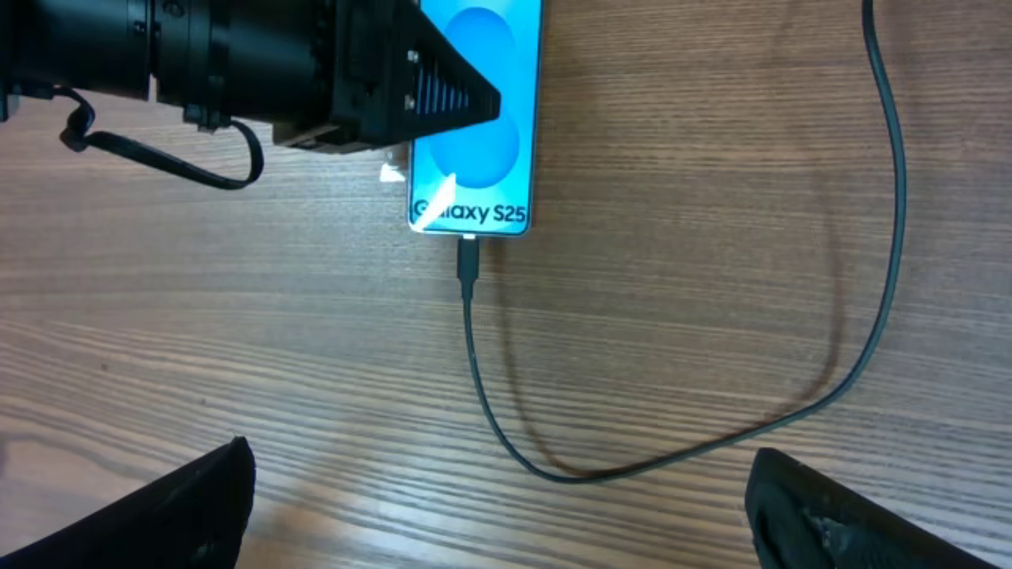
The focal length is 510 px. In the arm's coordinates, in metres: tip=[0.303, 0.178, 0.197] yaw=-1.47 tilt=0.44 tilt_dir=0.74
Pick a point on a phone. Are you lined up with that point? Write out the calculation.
Phone: at (472, 163)
Spot straight below the gripper: (599, 315)
Gap right in the picture ~ -0.069 m
Gap up in the picture ~ 0.084 m
Picture right, in the arm's axes = (cos(yaw), sin(yaw)) = (cos(-1.47), sin(-1.47)) = (0.101, -0.995)
Picture up, in the arm's axes = (-sin(yaw), cos(yaw)) = (0.995, 0.101)
Move = gap right * picture right + gap up * picture up = -0.069 * (0.101, -0.995) + 0.084 * (0.995, 0.101) = (0.077, 0.077) m
New position = tip + move = (0.303, 0.178) + (0.077, 0.077) = (0.380, 0.255) m
Length of the move = sqrt(0.077**2 + 0.077**2) = 0.109 m
Lined up (within 0.02 m)? 0.109 >= 0.02, so no
